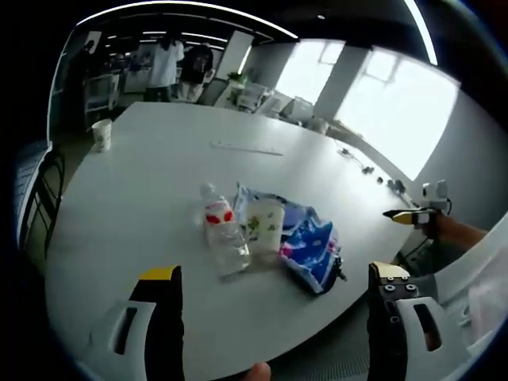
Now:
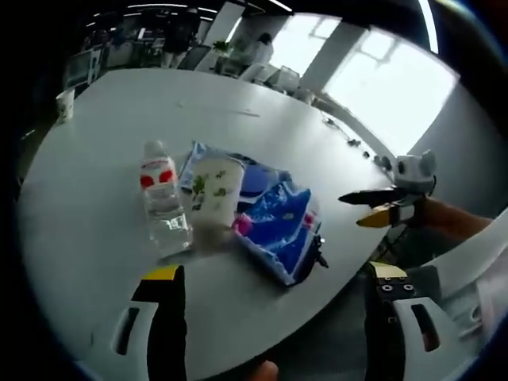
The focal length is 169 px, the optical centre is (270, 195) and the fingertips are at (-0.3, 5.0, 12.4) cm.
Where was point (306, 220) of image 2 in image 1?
[330, 245]
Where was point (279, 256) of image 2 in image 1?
[312, 271]
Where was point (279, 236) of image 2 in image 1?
[311, 257]
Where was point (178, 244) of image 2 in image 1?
[238, 265]
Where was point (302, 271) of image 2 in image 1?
[327, 282]
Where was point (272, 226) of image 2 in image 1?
[305, 251]
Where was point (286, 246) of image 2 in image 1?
[316, 264]
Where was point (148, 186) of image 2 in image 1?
[215, 224]
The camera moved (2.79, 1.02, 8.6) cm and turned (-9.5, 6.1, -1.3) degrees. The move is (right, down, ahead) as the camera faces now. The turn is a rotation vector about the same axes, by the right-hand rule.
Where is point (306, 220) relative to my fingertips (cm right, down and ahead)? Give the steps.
Same point in image 1: (330, 245)
Lens distortion: small
Without the rotation = (330, 245) rotated by (9.5, -6.1, 1.3) degrees = (308, 216)
Shift in y = 216 - 220 = -4 px, too small to triangulate
Estimated depth ≈ 27.2 cm
Right of the camera ≈ 6.0 cm
Down from the camera ≈ 4.0 cm
From the fingertips = (right, down, depth) - fingertips = (6.0, 4.0, 27.2) - (-0.3, 5.0, 12.4) = (6.3, -1.0, 14.8) cm
Between the fingers? no
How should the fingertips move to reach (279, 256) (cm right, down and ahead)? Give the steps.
Same point in image 1: (312, 271)
Lens distortion: too large to triangulate
Estimated depth ≈ 18.5 cm
Right of the camera ≈ 1.0 cm
Down from the camera ≈ 6.9 cm
From the fingertips = (right, down, depth) - fingertips = (1.0, 6.9, 18.5) - (-0.3, 5.0, 12.4) = (1.3, 1.9, 6.1) cm
Between the fingers? no
